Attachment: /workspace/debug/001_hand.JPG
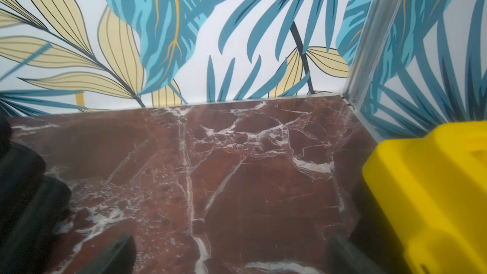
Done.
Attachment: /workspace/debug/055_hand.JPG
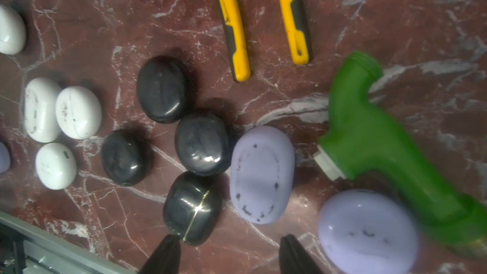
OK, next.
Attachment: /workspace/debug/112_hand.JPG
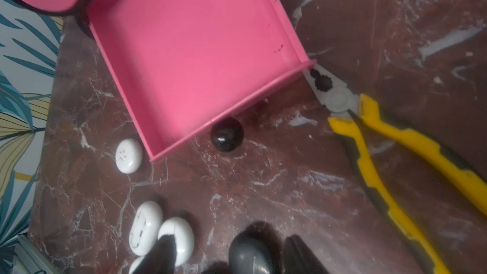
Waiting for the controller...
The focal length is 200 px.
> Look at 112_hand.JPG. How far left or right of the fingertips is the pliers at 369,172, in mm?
right: 103
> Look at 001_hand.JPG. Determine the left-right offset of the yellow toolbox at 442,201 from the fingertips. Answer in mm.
right: 118
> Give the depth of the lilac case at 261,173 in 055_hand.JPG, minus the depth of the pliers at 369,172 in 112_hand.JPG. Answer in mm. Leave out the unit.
-23
